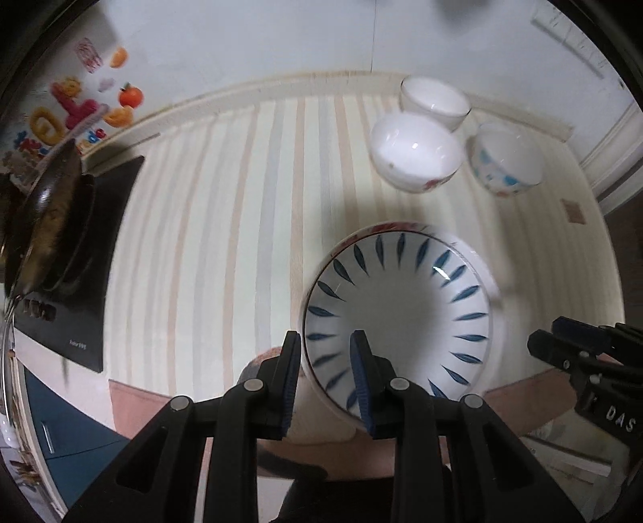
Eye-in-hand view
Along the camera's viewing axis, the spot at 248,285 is 26.7 cm out.
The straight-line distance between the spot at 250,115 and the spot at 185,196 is 17.6 cm.
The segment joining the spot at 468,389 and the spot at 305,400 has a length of 16.5 cm.
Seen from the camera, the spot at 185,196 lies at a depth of 30.6 cm.
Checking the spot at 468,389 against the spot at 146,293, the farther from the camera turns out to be the spot at 146,293.
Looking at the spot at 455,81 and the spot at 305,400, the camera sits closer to the spot at 305,400.
